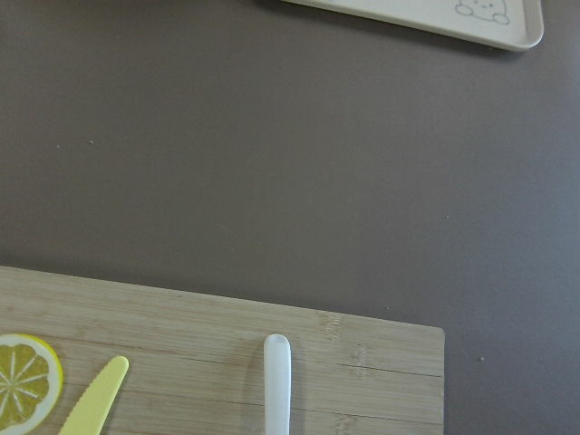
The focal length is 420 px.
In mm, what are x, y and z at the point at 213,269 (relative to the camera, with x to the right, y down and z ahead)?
(-55, 35, 298)

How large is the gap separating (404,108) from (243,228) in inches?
7.10

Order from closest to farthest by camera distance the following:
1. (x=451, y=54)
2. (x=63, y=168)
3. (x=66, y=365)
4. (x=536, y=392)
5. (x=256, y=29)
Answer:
(x=66, y=365), (x=63, y=168), (x=536, y=392), (x=256, y=29), (x=451, y=54)

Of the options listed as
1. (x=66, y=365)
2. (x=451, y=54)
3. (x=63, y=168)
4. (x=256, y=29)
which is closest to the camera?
(x=66, y=365)

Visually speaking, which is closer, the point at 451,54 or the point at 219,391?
the point at 219,391

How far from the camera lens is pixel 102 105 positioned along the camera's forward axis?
0.314 meters

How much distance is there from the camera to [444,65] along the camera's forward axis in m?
0.392

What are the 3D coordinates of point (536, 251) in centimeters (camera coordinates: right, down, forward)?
(20.9, 2.7, 35.7)

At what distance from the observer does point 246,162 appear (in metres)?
0.326

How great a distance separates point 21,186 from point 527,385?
0.397 metres

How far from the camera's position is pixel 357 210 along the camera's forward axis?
1.095 ft

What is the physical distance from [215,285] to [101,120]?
0.489 ft

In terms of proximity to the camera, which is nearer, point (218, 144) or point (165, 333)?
point (165, 333)

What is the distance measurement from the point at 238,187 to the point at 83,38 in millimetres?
168

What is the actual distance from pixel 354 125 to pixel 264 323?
0.593 ft

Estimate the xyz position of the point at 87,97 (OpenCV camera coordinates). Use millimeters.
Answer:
(-151, -91, 314)

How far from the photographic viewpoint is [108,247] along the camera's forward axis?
0.945ft

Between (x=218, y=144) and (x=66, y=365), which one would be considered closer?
(x=66, y=365)

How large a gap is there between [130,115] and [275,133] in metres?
0.110

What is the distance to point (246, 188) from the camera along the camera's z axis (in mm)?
320

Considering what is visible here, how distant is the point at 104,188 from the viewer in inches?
11.74

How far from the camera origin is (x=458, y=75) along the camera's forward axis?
39.2 centimetres

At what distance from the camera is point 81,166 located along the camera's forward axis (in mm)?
299
